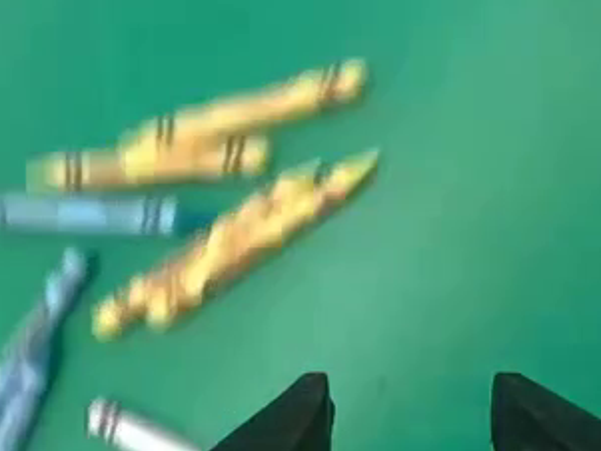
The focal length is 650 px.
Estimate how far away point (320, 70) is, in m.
0.238
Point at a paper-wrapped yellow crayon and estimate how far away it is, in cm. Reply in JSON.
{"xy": [254, 228], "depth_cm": 22.3}
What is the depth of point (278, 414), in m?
0.088
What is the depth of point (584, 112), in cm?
22.3
